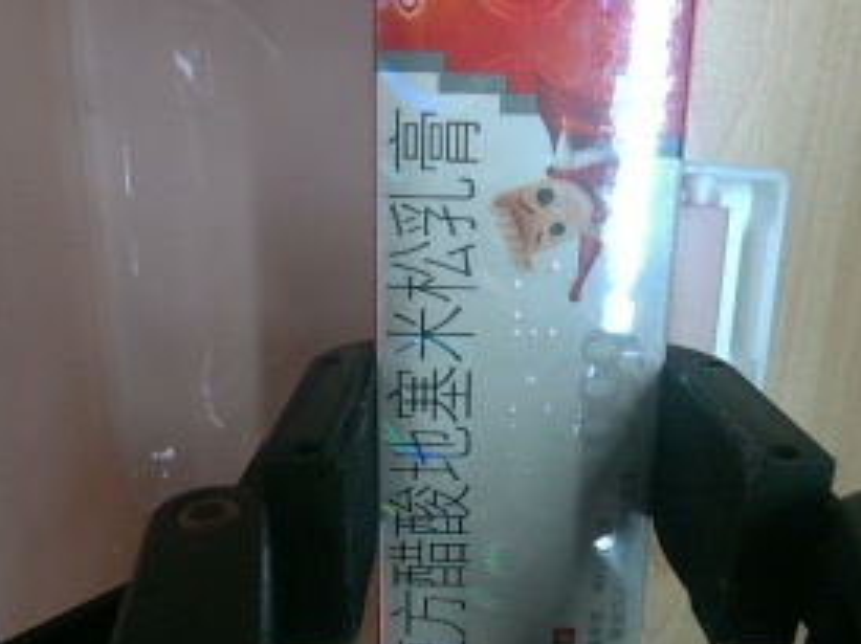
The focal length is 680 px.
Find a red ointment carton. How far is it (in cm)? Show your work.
Location: (532, 86)
Opposite edges: (381, 376), (655, 376)
Apparent span = 655 - 381 = 274 px
Physical span ~ 3.7 cm
Depth = focal length * physical span / apparent span = 680 * 3.7 / 274 = 9.2 cm
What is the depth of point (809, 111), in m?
0.218
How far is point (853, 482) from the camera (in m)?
0.251
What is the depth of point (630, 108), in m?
0.086
